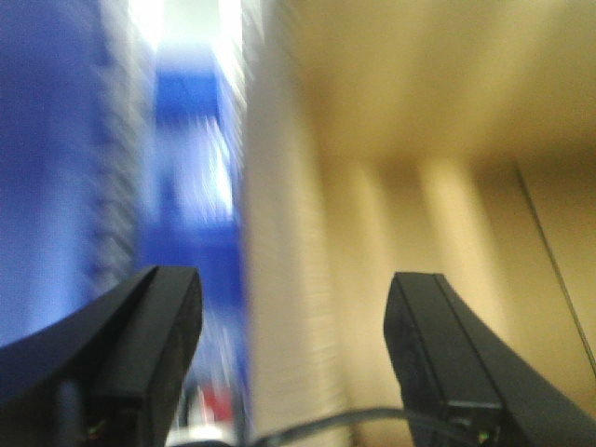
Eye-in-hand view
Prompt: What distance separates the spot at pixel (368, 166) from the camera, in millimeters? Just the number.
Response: 439

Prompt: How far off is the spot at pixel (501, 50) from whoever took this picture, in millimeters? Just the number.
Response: 320

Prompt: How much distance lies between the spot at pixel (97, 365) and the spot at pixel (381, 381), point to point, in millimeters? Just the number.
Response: 327

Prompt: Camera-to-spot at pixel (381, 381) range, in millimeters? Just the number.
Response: 366

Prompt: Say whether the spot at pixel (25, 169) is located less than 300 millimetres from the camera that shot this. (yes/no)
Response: No

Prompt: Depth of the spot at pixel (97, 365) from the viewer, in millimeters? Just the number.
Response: 78

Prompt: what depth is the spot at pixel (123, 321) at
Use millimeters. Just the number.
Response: 90

